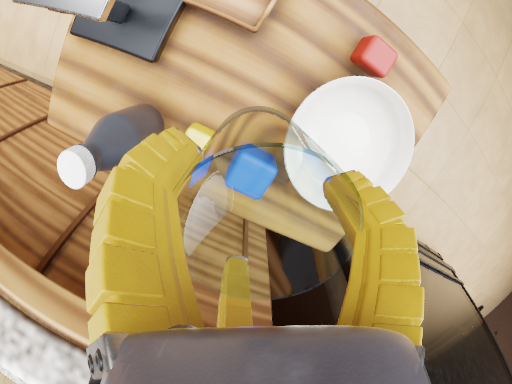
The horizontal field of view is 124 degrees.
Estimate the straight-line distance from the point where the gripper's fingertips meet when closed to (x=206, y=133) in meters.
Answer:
0.185

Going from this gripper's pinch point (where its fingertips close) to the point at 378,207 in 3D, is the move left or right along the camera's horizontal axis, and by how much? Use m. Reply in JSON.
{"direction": "right", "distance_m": 0.053}

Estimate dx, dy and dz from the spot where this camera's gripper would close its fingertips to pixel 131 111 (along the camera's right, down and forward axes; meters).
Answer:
(-0.144, -0.102, 0.103)

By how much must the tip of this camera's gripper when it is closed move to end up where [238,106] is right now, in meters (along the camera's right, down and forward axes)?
(-0.022, -0.123, 0.167)

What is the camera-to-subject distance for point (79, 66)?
9.98 inches

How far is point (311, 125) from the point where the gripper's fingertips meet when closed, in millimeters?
210

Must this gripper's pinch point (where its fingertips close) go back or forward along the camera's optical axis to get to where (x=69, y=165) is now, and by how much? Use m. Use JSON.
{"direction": "forward", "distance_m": 0.020}

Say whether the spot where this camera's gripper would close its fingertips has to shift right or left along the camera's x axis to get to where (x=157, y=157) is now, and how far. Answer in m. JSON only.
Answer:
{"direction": "left", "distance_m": 0.034}

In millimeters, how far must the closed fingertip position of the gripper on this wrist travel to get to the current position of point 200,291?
504

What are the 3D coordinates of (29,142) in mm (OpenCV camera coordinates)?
(-810, -177, 557)

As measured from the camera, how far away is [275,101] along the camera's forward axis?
0.300 m

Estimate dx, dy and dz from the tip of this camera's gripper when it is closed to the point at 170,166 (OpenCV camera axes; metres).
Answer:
(-0.030, -0.017, -0.052)

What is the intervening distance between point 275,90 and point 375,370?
1.025 feet

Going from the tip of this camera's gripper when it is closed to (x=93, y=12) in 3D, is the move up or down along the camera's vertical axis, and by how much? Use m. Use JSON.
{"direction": "up", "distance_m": 0.144}

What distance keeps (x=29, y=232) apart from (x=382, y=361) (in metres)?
0.665

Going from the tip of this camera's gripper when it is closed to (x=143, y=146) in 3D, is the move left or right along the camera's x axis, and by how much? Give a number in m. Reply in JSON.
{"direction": "left", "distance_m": 0.039}

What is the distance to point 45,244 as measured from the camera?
388 mm

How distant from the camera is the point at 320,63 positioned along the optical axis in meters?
0.273

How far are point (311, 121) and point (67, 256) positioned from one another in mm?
572

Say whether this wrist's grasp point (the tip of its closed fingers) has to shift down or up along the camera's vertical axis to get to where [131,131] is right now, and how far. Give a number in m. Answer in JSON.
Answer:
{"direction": "up", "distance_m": 0.072}
